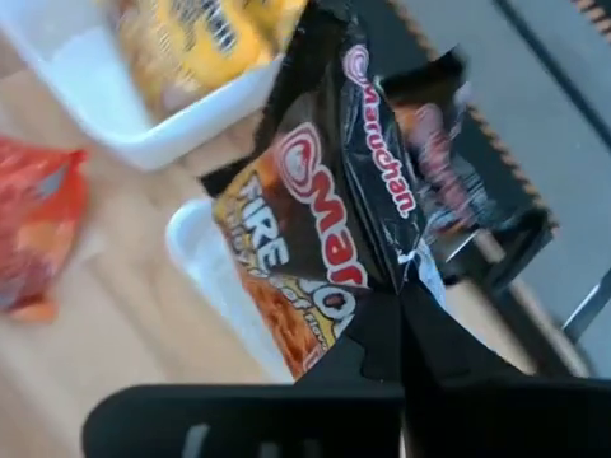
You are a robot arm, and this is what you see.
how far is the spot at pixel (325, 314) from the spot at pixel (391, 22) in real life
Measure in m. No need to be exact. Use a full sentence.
A string stretched from the spot at pixel (391, 22) to the spot at pixel (325, 314) would measure 1.5 metres.
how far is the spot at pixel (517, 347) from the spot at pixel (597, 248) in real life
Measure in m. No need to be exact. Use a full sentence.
A string stretched from the spot at pixel (597, 248) to the spot at pixel (517, 347) would measure 1.4 metres.
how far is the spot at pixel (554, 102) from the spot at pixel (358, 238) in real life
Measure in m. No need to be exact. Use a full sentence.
A string stretched from the spot at pixel (358, 238) to the spot at pixel (554, 102) would measure 1.8 metres.
